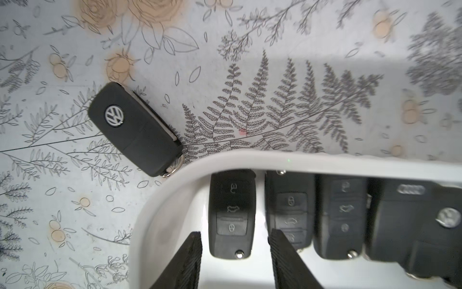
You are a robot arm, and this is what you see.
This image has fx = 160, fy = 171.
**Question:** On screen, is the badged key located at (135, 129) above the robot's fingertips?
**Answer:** Yes.

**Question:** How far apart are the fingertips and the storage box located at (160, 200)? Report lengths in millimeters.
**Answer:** 53 millimeters, roughly.

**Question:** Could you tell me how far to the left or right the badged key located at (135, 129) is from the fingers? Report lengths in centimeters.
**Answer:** It's 6.5 centimeters to the left.

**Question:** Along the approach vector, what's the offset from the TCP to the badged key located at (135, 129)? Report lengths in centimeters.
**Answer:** 3.9 centimeters.

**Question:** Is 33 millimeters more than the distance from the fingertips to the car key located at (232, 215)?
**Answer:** Yes

